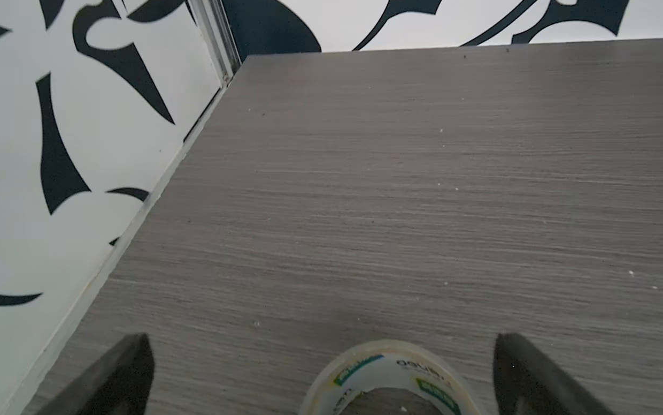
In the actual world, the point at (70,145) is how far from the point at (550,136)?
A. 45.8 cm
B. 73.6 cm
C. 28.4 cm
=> A. 45.8 cm
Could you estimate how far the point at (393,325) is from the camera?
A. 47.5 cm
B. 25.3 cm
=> B. 25.3 cm
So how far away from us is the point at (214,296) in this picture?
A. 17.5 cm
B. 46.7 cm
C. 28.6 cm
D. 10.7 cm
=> C. 28.6 cm
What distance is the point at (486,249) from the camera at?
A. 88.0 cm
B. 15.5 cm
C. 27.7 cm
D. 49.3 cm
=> C. 27.7 cm
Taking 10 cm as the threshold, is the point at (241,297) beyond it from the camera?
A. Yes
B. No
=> A. Yes
